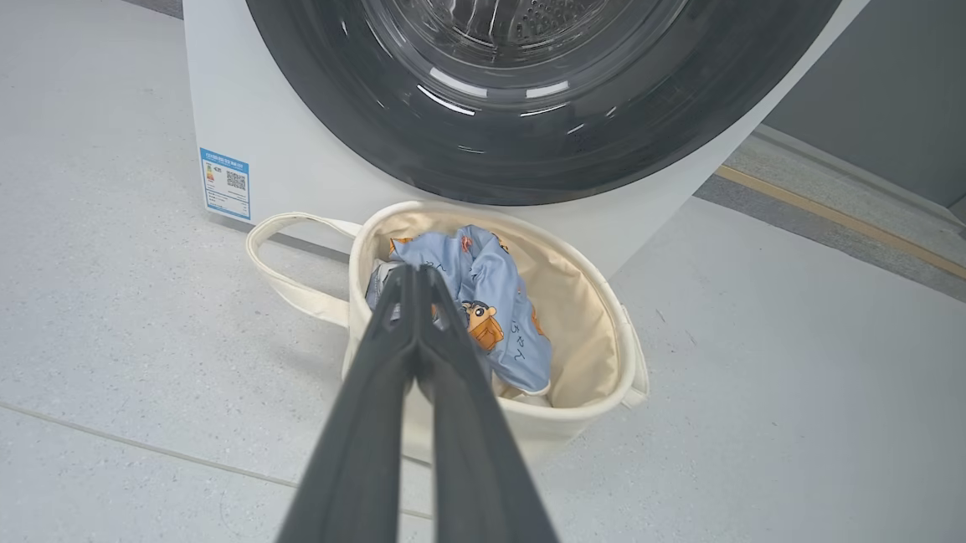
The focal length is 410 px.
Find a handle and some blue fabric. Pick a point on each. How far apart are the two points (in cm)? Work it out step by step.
Handle: at (309, 299), depth ≈ 41.1 cm
Blue fabric: at (473, 261), depth ≈ 48.2 cm
Difference across the image ≈ 17.6 cm
Depth difference = 48.2 - 41.1 = 7.1 cm
Total distance = √(difference across the image² + depth difference²) = √(17.6² + 7.1²) = 19.0 cm
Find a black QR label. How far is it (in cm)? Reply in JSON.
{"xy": [234, 180], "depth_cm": 59.2}
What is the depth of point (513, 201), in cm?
47.9
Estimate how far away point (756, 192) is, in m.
1.232
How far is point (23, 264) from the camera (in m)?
0.542
